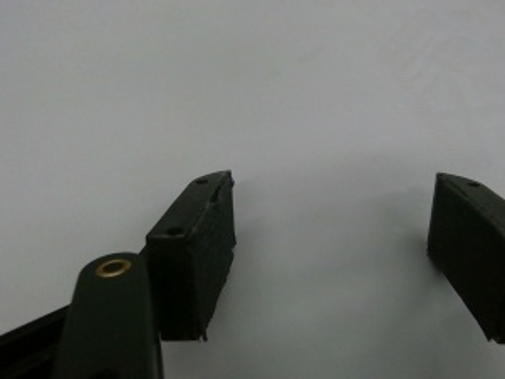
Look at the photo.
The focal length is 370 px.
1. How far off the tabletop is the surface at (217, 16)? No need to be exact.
0.00 meters
